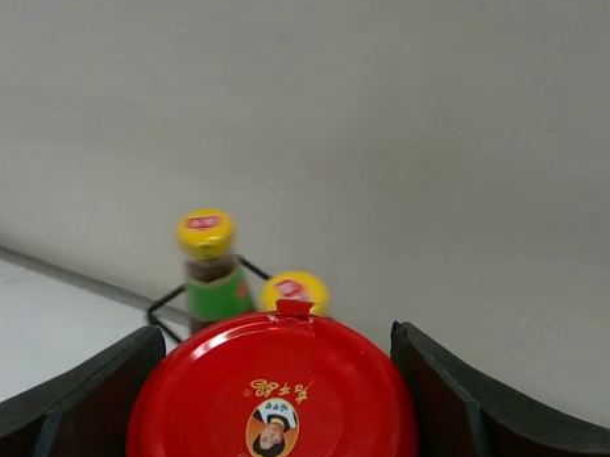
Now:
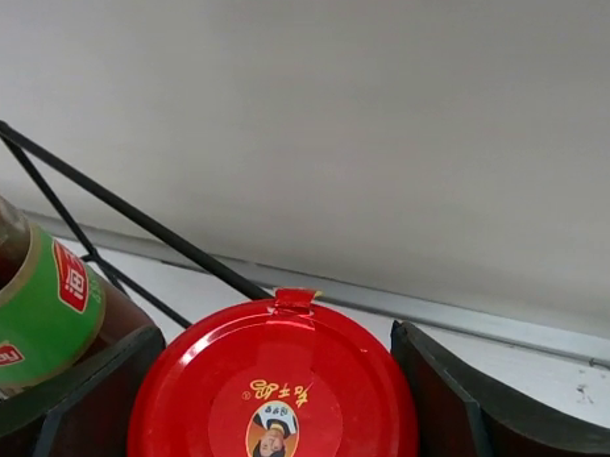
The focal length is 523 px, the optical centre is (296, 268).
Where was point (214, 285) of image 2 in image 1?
hidden
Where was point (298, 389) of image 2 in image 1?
moved
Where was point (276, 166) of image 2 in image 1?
[377, 296]
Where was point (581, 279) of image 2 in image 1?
[597, 404]
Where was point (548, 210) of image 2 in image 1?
[572, 348]
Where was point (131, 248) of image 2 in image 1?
hidden
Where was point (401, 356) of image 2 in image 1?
on the gripper
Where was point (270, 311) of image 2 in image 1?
moved
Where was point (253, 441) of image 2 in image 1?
moved
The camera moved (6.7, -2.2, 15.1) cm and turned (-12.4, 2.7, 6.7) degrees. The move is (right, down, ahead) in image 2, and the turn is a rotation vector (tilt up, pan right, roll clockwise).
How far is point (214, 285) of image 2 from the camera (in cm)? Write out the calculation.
Same point in image 1: hidden, so can't triangulate
Depth ≈ 47.4 cm
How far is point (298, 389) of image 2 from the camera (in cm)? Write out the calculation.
Same point in image 1: it moved, so can't triangulate
Depth ≈ 10.1 cm
